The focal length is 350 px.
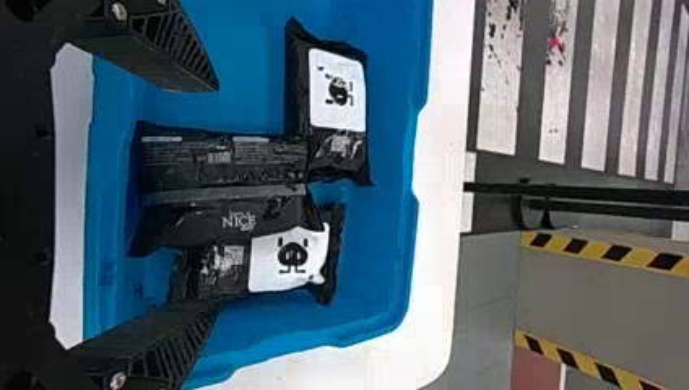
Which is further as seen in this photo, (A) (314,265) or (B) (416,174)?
(B) (416,174)

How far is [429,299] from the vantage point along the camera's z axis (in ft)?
1.540

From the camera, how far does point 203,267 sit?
0.252 m

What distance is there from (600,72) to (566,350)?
224.2cm

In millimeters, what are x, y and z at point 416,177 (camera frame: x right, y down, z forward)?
(82, -19, 430)

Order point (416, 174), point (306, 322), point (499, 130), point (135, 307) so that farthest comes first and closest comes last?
point (499, 130) > point (416, 174) > point (306, 322) > point (135, 307)

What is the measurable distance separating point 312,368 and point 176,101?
0.944ft

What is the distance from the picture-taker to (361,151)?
0.313 metres

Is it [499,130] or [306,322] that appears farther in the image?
[499,130]

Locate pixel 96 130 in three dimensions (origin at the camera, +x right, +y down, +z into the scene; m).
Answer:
(-0.135, -0.034, 0.187)

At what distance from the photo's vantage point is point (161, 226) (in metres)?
0.216

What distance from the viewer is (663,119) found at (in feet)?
13.927

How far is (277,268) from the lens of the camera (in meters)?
0.286

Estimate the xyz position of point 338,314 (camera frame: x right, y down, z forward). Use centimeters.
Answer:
(-0.9, 10.6, 30.9)

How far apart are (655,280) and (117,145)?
88.23 inches

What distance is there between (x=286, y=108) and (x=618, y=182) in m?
4.010

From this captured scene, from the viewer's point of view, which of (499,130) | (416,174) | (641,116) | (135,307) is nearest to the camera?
(135,307)

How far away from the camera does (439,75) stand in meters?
0.442

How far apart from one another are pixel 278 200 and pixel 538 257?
2.243 meters

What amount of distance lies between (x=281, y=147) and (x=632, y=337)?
7.322ft

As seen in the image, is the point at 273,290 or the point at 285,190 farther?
the point at 273,290

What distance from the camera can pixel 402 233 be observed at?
319 millimetres

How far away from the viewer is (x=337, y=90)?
0.295m
